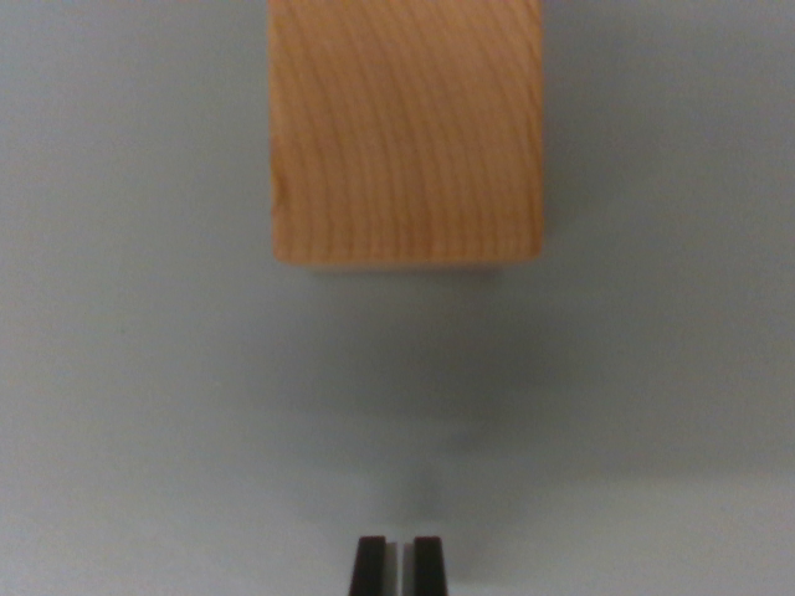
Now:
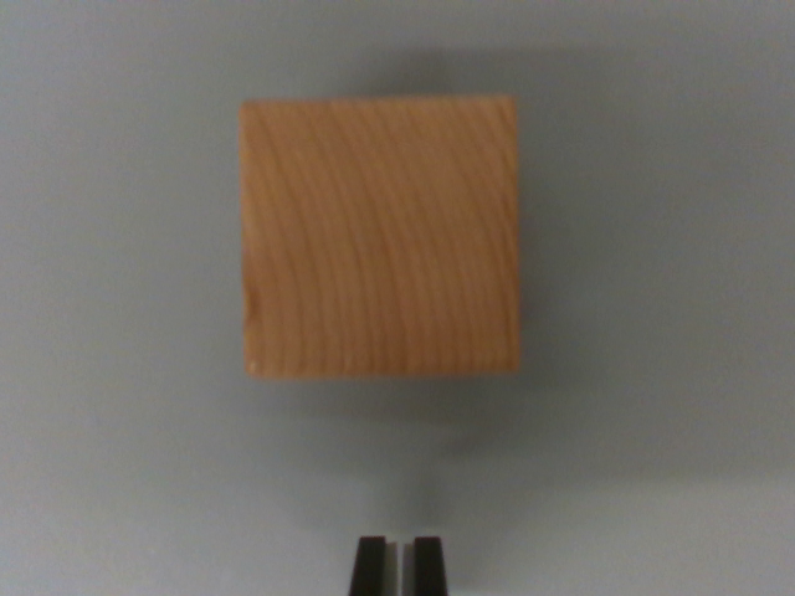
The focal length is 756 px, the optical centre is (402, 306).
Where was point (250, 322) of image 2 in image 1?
[279, 208]
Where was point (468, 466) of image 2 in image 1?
[488, 381]
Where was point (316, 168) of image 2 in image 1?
[343, 55]
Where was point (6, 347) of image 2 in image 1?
[36, 262]
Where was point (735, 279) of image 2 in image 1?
[753, 198]
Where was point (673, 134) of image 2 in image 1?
[692, 54]
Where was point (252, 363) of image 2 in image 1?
[281, 248]
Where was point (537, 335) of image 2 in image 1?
[556, 253]
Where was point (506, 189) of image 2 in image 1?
[530, 76]
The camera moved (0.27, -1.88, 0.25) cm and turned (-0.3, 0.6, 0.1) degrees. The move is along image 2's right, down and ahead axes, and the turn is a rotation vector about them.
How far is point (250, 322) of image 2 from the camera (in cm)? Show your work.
Match in image 1: (279, 208)
Lens distortion: small
With the camera's turn undone = (279, 208) rotated by (0.3, -0.6, -0.1) degrees = (271, 204)
Disparity in y = 204 − 322 = -118 px
Pixels from centre = 204 − 306 = -102 px
Depth = (focal length × move down − pixels from centre × move ahead) / disparity = (756 × (-1.88) − (-102) × 0.25) / (-118) = (-1421.28 − (-25.5)) / (-118) = -1395.78 / (-118) = 11.8 cm
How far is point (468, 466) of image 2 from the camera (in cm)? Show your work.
Match in image 1: (488, 381)
Lens distortion: small
With the camera's turn undone = (488, 381) rotated by (0.3, -0.6, -0.1) degrees = (480, 377)
Disparity in y = 377 − 466 = -89 px
Pixels from centre = 377 − 306 = 71 px
Depth = (focal length × move down − pixels from centre × move ahead) / disparity = (756 × (-1.88) − 71 × 0.25) / (-89) = (-1421.28 − 17.75) / (-89) = -1439.03 / (-89) = 16.2 cm
